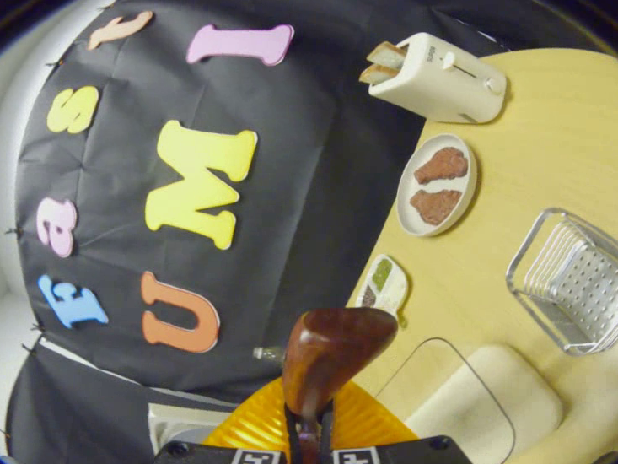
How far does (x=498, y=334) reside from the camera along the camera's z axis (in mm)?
229

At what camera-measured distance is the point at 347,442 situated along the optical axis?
0.065m

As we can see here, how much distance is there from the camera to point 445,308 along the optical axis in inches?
13.35

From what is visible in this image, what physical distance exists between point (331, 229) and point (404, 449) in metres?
0.663

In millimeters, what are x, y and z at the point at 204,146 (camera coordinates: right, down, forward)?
(-275, -268, 653)

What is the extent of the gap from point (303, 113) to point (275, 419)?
2.248 ft

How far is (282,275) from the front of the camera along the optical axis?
2.456 ft

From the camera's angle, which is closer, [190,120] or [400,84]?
[400,84]

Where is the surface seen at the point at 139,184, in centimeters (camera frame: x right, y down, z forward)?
(-49.8, -17.9, 67.8)

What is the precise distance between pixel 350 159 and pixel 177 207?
0.491 metres

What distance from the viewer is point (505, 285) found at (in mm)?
249

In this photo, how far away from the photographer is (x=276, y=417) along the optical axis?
0.084 metres

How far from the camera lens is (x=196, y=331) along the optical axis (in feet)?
2.624

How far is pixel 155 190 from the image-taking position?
2.246 feet

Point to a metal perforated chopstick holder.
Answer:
(577, 286)

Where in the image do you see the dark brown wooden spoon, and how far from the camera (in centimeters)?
(330,353), 7.2 centimeters

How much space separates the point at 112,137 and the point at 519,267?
1012mm

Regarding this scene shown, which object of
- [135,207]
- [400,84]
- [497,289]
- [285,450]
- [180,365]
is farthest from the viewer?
[180,365]

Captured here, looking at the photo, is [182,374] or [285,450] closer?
[285,450]
